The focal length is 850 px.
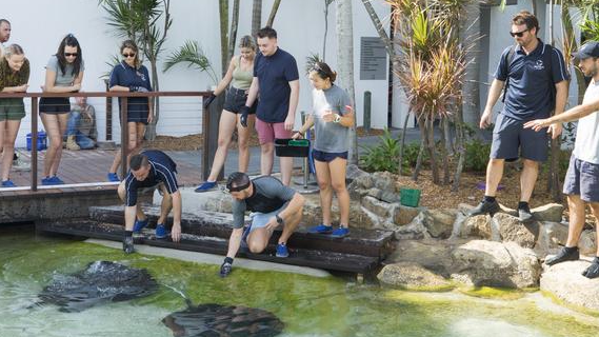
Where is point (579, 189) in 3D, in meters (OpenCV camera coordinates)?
(2.12, 0.16, 6.48)

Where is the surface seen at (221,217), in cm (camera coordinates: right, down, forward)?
(-76, 48, 829)

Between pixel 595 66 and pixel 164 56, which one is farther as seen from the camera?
pixel 164 56

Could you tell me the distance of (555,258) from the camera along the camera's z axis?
685 cm

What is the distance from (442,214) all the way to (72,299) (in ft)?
11.0

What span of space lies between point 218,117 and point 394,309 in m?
3.82

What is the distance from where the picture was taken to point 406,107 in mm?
15617

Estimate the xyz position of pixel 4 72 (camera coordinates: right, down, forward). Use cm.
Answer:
(-288, -94, 826)

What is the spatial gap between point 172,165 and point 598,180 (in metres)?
3.70

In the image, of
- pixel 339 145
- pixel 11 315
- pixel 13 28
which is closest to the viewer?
pixel 11 315

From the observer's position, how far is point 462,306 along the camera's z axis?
254 inches

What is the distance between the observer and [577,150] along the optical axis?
6475mm

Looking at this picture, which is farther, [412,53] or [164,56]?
[164,56]

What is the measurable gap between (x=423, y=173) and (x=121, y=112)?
333 cm

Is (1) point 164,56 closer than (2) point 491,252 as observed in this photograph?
No

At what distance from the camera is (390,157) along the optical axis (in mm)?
9796

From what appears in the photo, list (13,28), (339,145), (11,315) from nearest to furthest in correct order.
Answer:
(11,315)
(339,145)
(13,28)

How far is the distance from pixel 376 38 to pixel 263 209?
8433 mm

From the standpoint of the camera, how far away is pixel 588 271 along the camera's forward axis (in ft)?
21.3

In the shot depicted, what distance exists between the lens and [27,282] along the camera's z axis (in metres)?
6.98

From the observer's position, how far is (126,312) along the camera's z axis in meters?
6.29

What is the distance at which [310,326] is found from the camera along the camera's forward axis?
237 inches

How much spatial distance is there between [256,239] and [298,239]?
44 centimetres
